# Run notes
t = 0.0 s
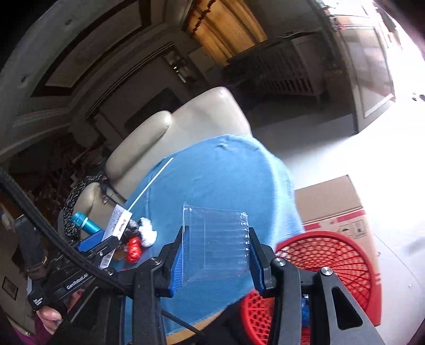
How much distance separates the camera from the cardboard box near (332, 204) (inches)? 14.2 in
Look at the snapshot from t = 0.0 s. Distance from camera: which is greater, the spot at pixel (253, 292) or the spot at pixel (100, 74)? the spot at pixel (100, 74)
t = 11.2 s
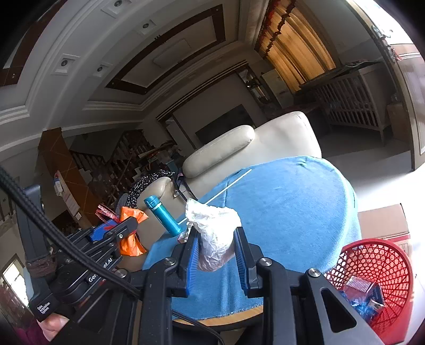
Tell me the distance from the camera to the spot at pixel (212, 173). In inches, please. 39.7 in
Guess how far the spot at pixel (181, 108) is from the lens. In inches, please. 175.6 in
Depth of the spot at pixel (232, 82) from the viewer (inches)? 159.1 in
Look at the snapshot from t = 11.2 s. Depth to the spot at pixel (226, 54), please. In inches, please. 133.3 in
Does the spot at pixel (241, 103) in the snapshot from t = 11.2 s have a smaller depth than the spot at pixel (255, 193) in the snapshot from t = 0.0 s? no
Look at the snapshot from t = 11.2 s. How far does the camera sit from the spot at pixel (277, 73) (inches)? 134.2 in
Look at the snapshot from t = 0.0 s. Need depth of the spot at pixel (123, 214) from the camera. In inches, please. 7.6 in
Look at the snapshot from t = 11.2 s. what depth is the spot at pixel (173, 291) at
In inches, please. 2.5 in
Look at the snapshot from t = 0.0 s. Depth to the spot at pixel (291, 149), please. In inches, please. 48.4 in
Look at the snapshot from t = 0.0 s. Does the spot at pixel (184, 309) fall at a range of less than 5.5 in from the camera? no
